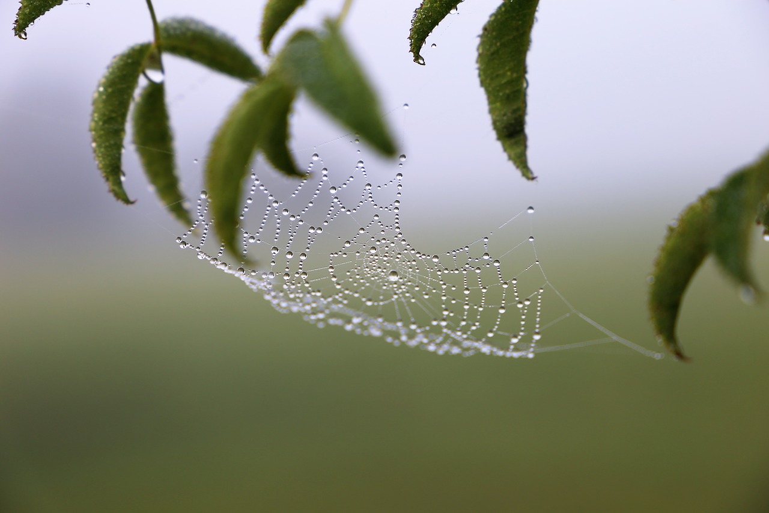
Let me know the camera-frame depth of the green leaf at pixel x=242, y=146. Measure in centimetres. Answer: 14.4 cm
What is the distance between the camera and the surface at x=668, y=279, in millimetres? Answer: 161 mm
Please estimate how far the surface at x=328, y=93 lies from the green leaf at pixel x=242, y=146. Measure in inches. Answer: 1.1 in
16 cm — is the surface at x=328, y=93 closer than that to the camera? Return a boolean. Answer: true
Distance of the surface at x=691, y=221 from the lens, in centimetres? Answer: 15.4 cm
